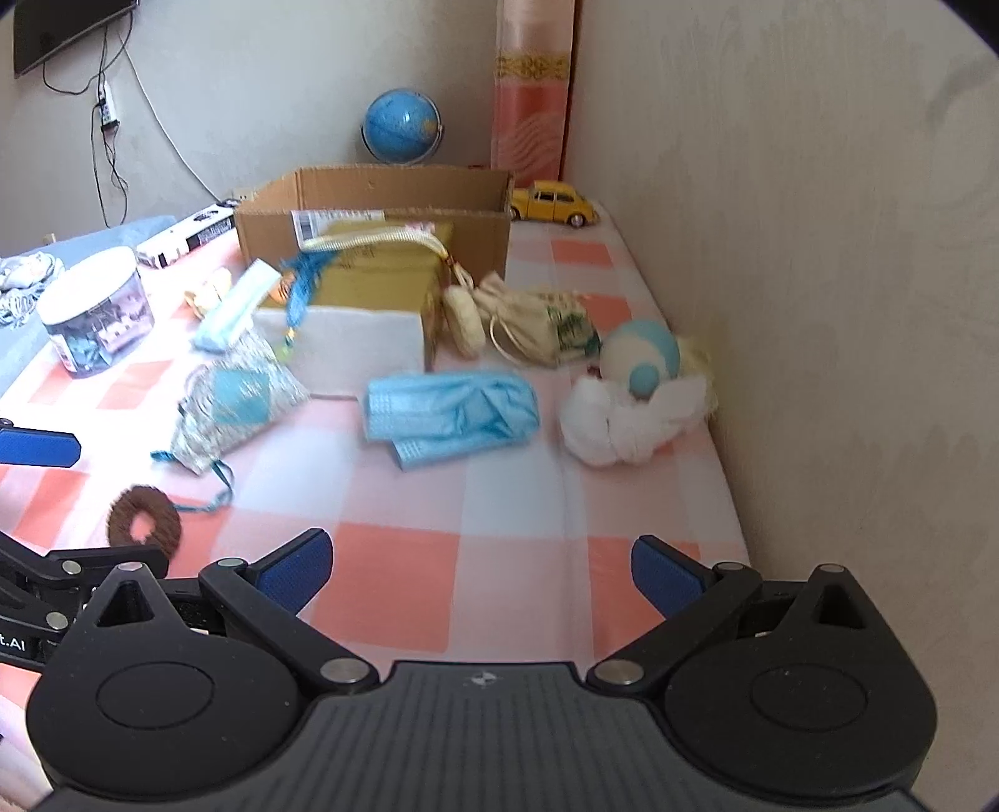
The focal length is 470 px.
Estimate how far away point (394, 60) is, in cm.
97.6
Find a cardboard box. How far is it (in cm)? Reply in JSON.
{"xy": [424, 195], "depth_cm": 42.0}
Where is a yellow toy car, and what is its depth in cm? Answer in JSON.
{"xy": [549, 201], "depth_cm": 46.5}
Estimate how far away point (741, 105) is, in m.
0.21
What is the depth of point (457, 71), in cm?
100.8
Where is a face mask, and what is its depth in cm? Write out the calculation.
Location: (442, 415)
Endpoints: (365, 427), (537, 405)
Size in pixels = sqrt((537 - 365)**2 + (427 - 405)**2) = 173 px
Actual size ~ 8.3 cm
Depth = focal length * actual size / size in pixels = 470 * 8.3 / 173 = 22.5 cm
